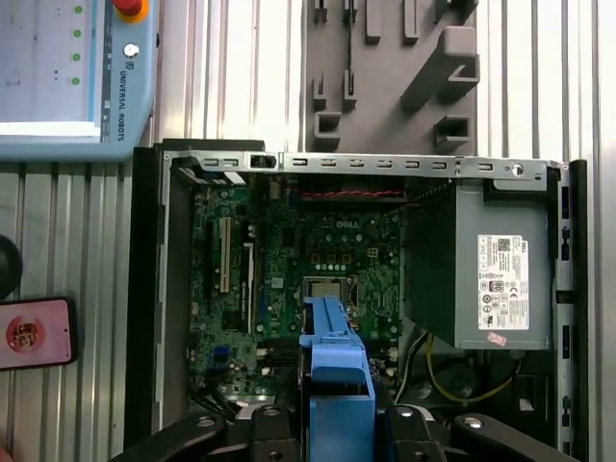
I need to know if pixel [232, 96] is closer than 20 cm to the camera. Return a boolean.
False
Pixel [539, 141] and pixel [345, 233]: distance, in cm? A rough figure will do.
About 28 cm.
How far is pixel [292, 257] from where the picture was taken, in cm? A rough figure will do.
About 45 cm.
